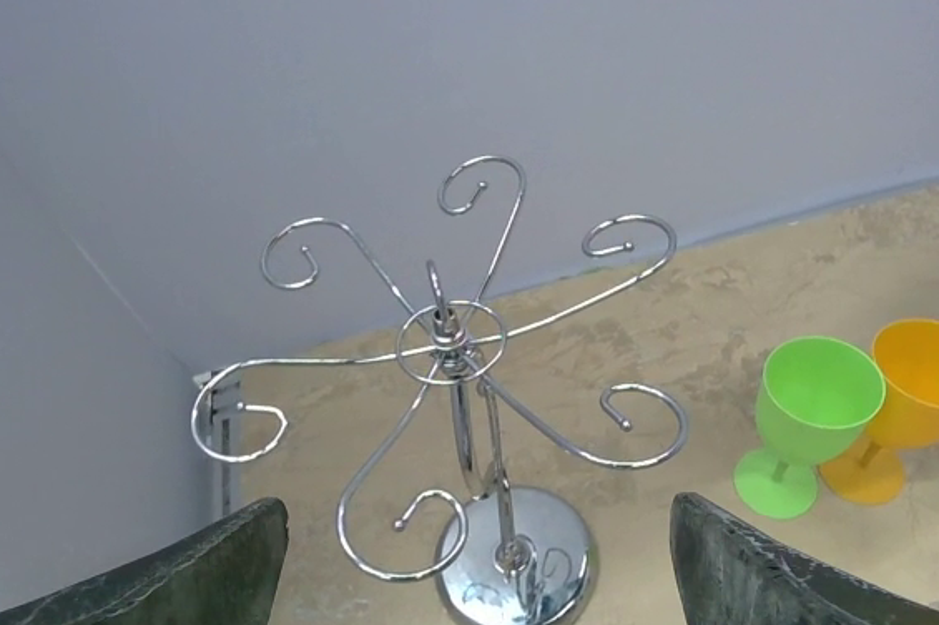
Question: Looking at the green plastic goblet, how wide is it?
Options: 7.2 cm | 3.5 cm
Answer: 7.2 cm

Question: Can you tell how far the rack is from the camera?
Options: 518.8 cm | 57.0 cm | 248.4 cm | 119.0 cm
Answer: 57.0 cm

